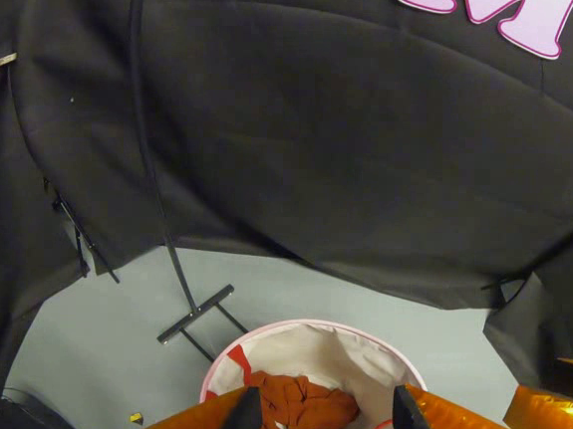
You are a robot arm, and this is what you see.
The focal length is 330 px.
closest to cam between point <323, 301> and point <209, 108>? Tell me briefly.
From the camera's viewpoint, the closer of point <323, 301> and point <209, 108> is point <209, 108>.

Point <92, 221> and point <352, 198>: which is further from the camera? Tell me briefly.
Between point <92, 221> and point <352, 198>, the more distant from the lens is point <92, 221>.

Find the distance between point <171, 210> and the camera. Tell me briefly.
Along the camera's viewing axis, point <171, 210> is 39.3 inches out.

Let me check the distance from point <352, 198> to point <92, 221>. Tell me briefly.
The distance separating point <352, 198> and point <92, 221> is roughly 32.3 inches.

